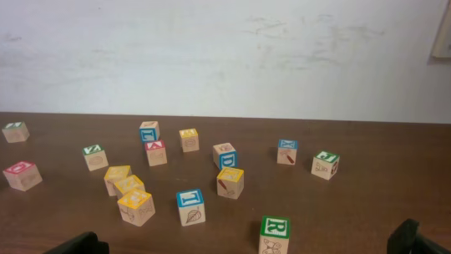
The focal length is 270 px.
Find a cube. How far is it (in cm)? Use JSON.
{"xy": [22, 175], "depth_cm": 39.6}
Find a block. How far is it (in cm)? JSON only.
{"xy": [275, 225], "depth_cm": 29.4}
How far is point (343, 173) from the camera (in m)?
0.441
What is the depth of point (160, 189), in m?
0.405
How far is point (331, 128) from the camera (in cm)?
59.1
